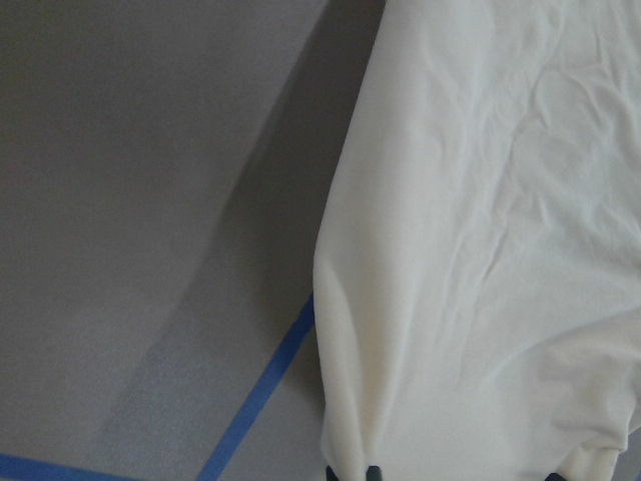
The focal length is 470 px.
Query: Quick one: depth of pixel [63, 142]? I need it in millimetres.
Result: Close to 154 mm.
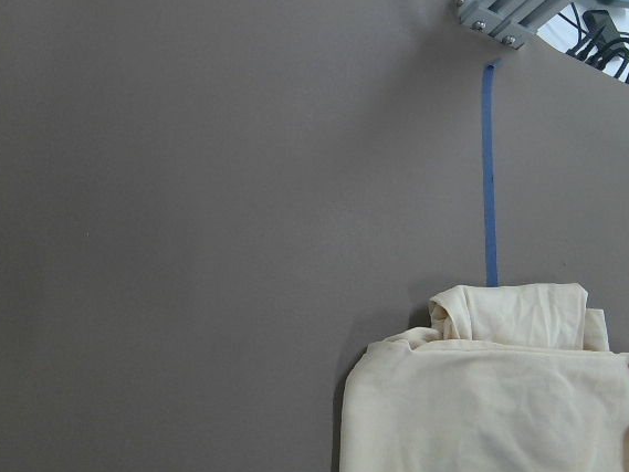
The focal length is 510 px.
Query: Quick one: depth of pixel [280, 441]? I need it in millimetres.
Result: Close to 267 mm.
